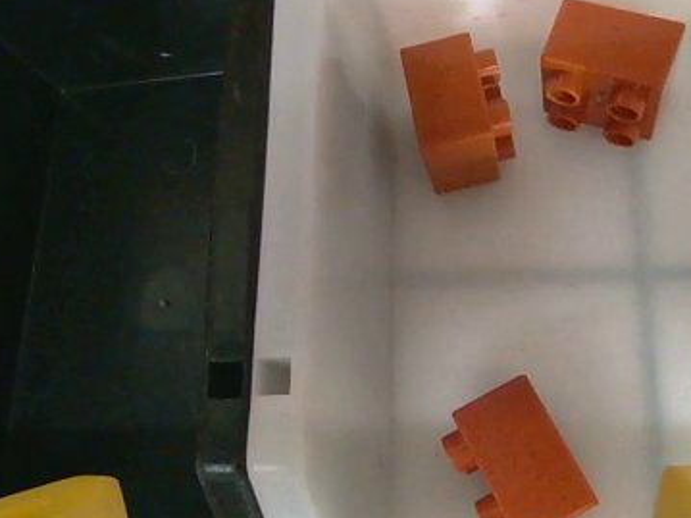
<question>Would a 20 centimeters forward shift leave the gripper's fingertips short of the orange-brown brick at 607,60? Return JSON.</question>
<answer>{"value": false}</answer>
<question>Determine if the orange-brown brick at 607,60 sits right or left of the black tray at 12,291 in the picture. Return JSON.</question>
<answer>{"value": "right"}</answer>
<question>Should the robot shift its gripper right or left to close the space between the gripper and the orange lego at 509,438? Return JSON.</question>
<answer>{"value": "right"}</answer>
